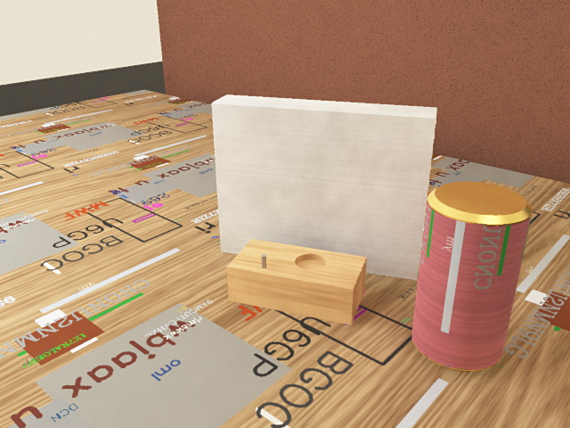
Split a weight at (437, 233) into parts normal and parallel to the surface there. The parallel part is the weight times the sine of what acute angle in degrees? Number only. 90
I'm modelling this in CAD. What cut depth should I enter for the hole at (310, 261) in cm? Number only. 0.6
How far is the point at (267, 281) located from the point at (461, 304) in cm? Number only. 15.7
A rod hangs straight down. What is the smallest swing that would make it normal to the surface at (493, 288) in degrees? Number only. 90
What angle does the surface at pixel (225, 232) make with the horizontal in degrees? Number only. 90
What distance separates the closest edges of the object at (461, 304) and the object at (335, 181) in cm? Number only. 5.9
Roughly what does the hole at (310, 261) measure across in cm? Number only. 2.7
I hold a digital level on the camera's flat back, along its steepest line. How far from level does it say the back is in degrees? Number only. 65
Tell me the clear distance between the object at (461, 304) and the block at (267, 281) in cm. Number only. 4.7
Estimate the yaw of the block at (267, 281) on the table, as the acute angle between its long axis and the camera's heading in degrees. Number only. 71
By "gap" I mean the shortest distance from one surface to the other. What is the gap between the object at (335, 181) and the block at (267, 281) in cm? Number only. 2.4
